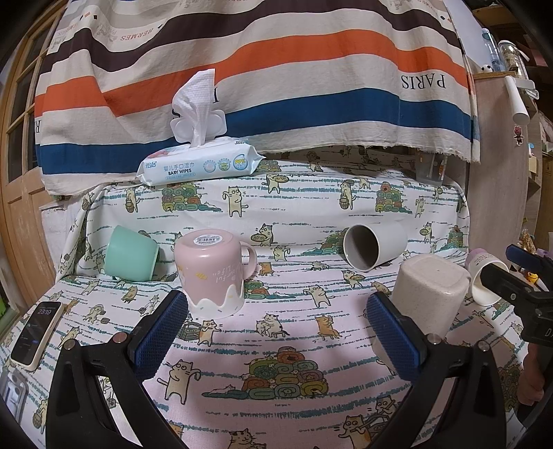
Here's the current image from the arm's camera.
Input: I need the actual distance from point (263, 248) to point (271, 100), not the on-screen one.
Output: approx. 282 mm
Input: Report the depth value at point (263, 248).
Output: approx. 374 mm
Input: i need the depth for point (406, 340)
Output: approx. 61 mm
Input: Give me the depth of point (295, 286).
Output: approx. 308 mm
